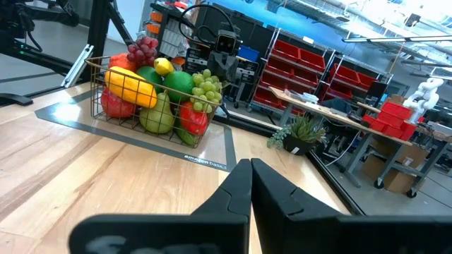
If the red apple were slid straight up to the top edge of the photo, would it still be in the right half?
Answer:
no
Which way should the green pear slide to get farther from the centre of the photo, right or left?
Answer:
left
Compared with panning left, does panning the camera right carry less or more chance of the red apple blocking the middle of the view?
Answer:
less
